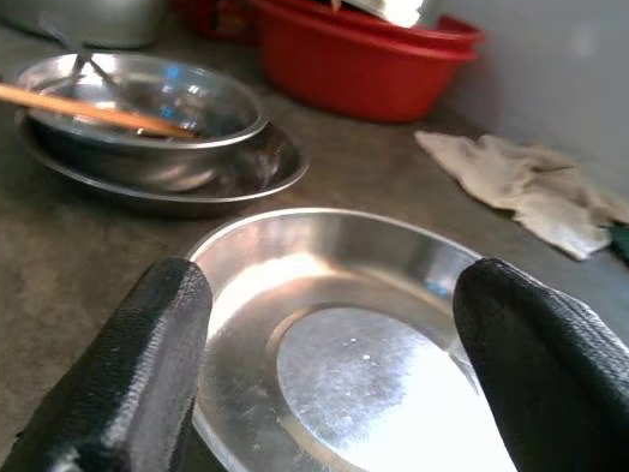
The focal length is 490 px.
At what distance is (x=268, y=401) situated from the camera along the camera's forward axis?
195 mm

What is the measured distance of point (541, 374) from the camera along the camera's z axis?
0.239ft

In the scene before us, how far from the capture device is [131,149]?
248 mm

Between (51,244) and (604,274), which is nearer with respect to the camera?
(51,244)

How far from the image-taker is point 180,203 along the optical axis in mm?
256

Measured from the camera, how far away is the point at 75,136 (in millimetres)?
246

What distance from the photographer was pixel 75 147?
255 millimetres

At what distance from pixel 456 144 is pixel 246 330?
1.305 feet

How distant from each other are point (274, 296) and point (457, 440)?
4.12 inches

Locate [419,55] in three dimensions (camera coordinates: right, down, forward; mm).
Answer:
(104, -178, 487)

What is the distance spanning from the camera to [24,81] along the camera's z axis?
286mm

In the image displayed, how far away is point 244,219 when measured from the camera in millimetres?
238

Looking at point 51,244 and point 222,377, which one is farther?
point 51,244

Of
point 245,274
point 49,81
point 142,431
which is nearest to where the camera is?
point 142,431

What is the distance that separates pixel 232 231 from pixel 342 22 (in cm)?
32.2

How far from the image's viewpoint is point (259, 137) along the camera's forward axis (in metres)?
0.328

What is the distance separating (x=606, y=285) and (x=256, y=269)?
272 millimetres

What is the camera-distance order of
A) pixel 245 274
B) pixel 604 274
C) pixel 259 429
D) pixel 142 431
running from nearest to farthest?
pixel 142 431, pixel 259 429, pixel 245 274, pixel 604 274

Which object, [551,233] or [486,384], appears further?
[551,233]

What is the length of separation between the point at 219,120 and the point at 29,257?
157 millimetres

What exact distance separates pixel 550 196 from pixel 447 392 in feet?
1.029

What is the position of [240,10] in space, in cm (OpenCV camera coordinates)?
(-10.7, -32.6, 69.8)

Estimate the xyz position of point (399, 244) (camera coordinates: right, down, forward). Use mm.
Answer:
(48, 5, 278)
